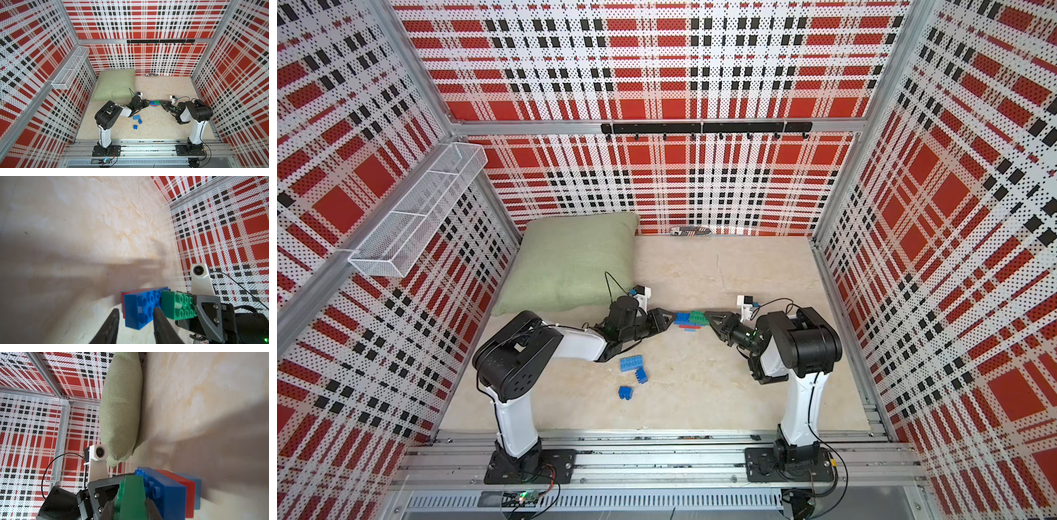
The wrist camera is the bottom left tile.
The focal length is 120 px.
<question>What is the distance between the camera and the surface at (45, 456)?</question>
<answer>Maybe 728 millimeters.</answer>
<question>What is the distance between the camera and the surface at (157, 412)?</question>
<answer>Maybe 305 millimeters.</answer>
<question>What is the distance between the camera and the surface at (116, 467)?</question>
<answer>Maybe 816 millimeters.</answer>
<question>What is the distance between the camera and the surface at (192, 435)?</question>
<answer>Maybe 168 millimeters.</answer>
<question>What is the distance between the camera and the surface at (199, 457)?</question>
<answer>Maybe 151 millimeters.</answer>
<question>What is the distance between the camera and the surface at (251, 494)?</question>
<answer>Maybe 94 millimeters.</answer>
